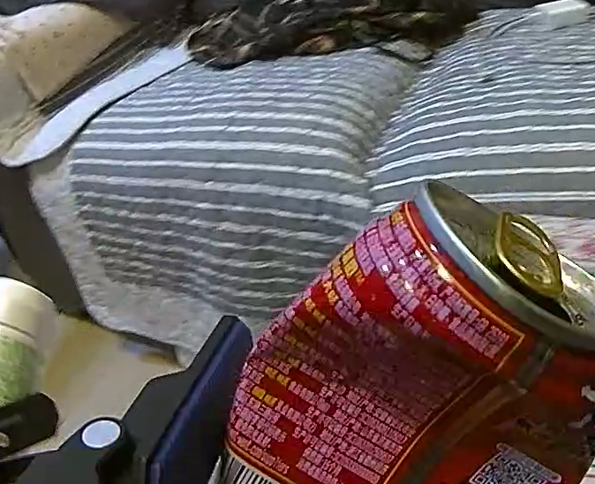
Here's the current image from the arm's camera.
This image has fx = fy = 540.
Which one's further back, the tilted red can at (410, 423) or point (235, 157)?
point (235, 157)
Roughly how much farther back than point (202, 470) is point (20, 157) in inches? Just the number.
25.0
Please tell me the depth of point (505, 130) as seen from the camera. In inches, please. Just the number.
16.8
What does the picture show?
A dented red can with a gold pull tab is tilted beside a black gripper, in front of a couch with a grey and white striped cover.
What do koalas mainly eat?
Eucalyptus leaves
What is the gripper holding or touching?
A dented red can
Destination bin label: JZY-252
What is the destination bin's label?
The destination bin's label is JZY-252.
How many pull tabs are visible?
One
